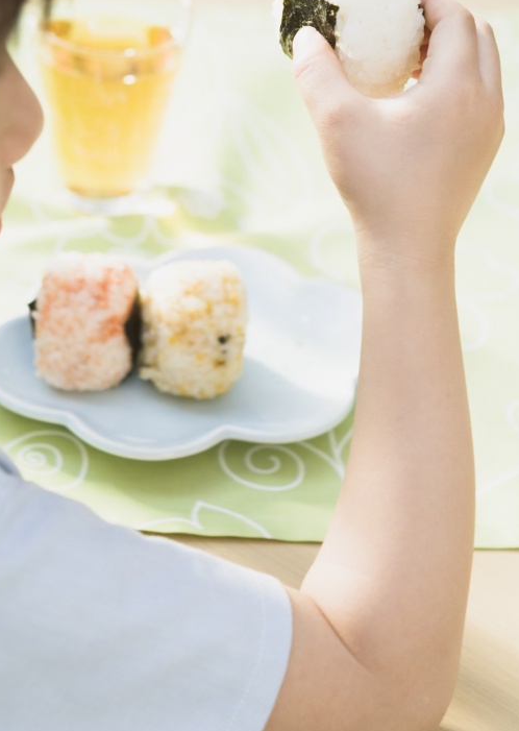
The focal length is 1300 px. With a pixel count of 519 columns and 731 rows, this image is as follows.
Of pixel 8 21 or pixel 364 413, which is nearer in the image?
pixel 8 21

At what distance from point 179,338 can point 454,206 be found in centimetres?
18

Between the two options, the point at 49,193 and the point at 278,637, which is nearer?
the point at 278,637

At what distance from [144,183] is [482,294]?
268mm

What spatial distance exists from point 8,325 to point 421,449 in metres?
0.29

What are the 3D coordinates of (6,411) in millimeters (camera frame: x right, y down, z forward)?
(-146, 26, 761)

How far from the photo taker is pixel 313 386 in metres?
0.78

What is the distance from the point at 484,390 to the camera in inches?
31.7

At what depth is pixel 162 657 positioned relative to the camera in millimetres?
547

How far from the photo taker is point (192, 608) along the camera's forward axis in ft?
1.82

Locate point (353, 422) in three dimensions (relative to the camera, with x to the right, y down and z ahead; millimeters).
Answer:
(54, 33, 742)

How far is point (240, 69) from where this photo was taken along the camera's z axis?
1101mm

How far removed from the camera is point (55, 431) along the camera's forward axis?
2.47 feet

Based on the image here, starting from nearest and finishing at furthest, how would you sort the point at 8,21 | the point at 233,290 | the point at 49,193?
the point at 8,21 < the point at 233,290 < the point at 49,193

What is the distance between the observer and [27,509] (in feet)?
1.77

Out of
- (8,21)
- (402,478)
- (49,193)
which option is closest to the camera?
(8,21)

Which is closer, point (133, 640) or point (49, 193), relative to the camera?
point (133, 640)

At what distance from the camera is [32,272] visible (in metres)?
0.88

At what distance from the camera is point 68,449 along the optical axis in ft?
2.43

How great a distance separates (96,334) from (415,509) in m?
0.22

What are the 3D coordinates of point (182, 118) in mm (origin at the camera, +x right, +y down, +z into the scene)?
(-63, -201, 1053)

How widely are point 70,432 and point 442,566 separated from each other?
0.24m

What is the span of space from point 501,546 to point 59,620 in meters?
0.27
